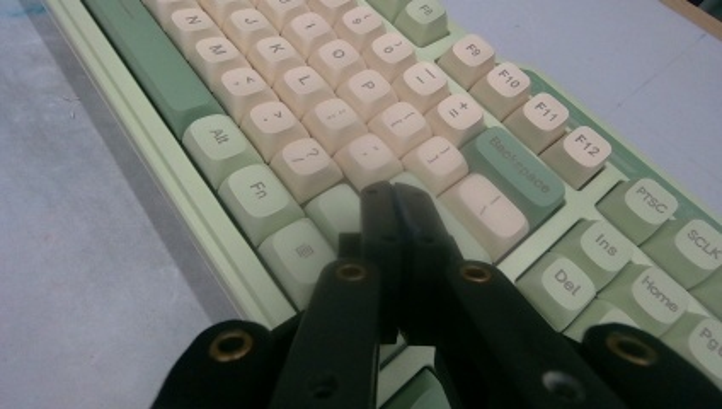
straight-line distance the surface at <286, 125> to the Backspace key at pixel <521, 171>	80 mm.
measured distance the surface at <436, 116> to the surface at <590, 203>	62 mm.
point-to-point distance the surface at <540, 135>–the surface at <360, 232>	86 mm.
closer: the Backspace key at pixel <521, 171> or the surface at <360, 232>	The surface at <360, 232>.
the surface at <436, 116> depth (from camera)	133 mm.
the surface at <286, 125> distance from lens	122 mm.
